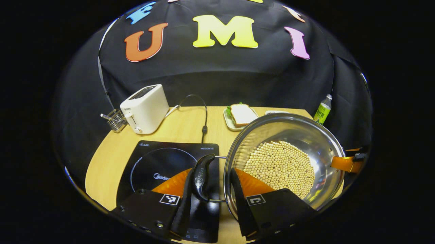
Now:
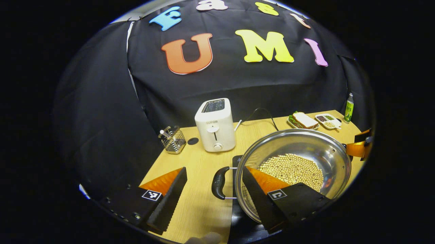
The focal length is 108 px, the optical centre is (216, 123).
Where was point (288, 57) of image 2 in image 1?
[250, 42]
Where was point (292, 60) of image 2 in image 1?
[255, 46]
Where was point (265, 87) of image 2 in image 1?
[211, 73]
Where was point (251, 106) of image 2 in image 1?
[193, 93]
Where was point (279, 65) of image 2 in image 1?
[236, 50]
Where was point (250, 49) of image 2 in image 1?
[203, 34]
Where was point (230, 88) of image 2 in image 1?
[174, 74]
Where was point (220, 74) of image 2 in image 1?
[165, 60]
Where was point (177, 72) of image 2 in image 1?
[131, 60]
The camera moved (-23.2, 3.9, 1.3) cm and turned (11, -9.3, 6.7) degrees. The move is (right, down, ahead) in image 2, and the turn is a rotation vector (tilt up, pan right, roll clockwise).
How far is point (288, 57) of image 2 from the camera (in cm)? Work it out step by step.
In image 1: (250, 42)
Lens distortion: too large to triangulate
Estimated depth: about 40.9 cm
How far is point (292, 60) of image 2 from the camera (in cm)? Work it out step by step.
In image 1: (255, 46)
Lens distortion: too large to triangulate
Estimated depth: about 41.2 cm
